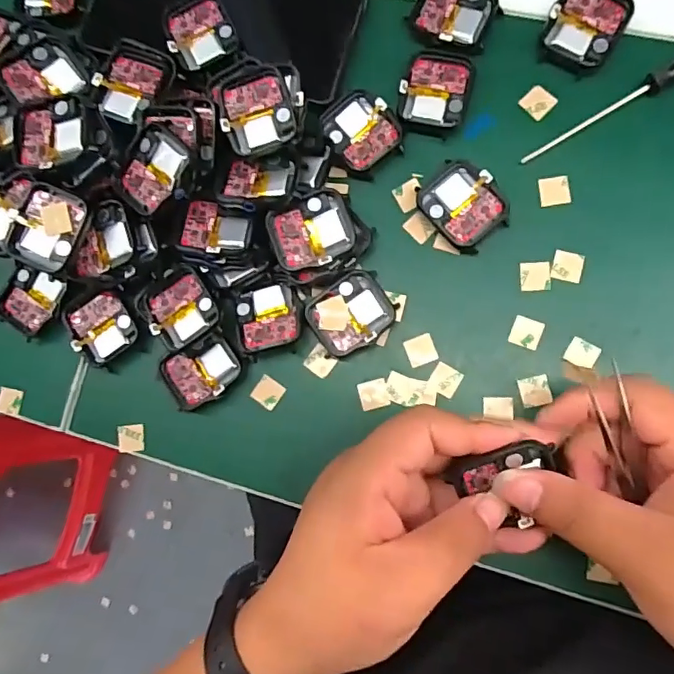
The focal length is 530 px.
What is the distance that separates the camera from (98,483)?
951mm

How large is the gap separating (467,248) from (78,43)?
0.26 m

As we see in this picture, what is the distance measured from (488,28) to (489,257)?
0.13m

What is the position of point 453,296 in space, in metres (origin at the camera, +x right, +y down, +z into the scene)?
(0.065, -0.022, 0.294)

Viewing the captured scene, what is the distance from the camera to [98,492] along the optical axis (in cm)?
96.5

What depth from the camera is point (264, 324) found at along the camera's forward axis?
0.976 feet

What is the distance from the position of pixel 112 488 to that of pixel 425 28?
0.98m

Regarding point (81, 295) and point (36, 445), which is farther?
point (36, 445)

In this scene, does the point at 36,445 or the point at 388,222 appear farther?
the point at 36,445

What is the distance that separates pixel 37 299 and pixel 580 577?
33.8 cm

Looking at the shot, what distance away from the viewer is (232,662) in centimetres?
23.1

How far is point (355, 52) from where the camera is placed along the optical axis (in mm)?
309

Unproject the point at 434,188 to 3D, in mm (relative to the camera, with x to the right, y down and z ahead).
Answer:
(54, -81, 295)

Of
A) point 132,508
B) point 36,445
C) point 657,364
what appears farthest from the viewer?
point 132,508

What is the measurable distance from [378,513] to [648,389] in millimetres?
125

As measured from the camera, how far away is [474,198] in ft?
0.95

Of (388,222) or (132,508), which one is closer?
(388,222)

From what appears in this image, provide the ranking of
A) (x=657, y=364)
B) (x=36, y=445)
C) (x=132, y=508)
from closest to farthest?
(x=657, y=364) → (x=36, y=445) → (x=132, y=508)

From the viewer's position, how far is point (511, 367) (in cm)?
28.5

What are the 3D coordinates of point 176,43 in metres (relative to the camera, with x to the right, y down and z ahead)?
(-0.091, -0.167, 0.311)

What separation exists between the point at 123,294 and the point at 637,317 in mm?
281

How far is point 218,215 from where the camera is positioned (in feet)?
0.96

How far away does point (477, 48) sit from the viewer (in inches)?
11.88
